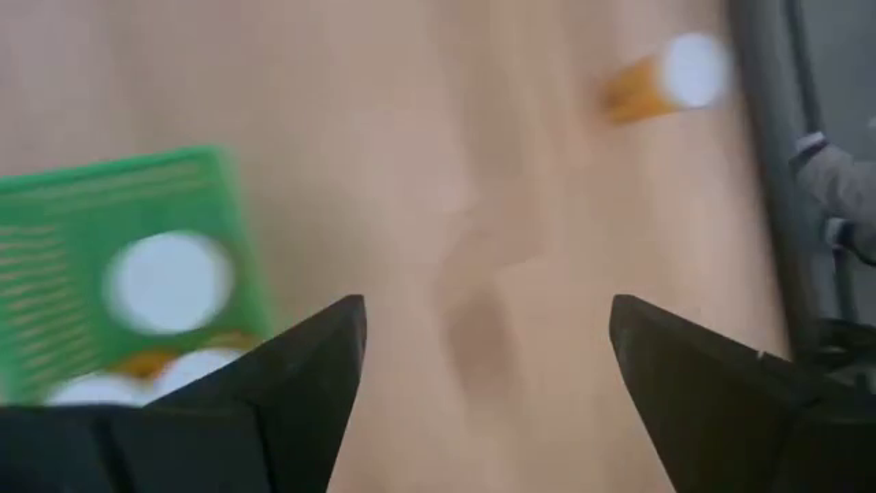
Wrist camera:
1. Would telling the robot to swing its gripper leftward in the camera frame send it toward it or away from it, with respect to the white cap @ (694, 63)?
1) toward it
2) away from it
2)
2. Where would the white cap @ (694, 63) land, bottom or top, once the image is given a quarter-turn clockwise?
1) bottom
2) top
1)
3. Does the slatted green plastic basket @ (80, 211) fall inside the left half of the frame?
1) yes
2) no
1)
